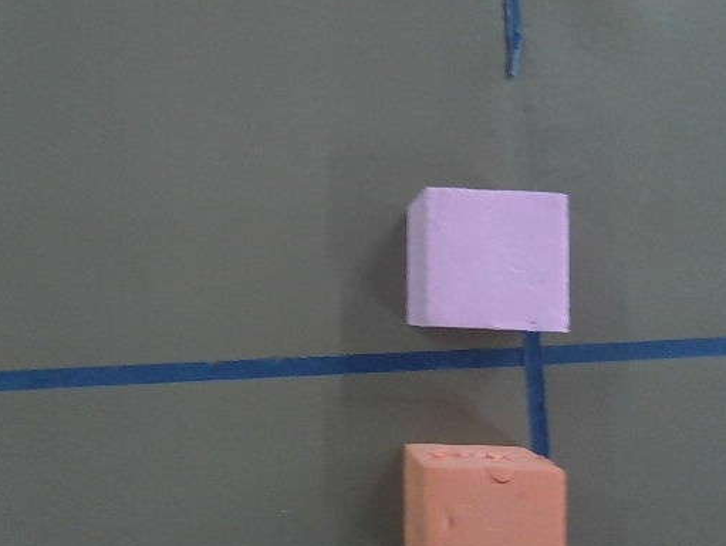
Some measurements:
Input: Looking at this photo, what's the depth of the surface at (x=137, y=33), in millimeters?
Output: 325 mm
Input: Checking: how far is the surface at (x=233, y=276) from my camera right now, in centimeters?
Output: 32.5 cm
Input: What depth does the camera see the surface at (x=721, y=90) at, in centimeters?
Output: 35.1 cm
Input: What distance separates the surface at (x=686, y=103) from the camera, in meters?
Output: 0.349 m
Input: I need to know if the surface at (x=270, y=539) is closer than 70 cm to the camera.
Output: Yes
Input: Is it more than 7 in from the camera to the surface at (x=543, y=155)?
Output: Yes
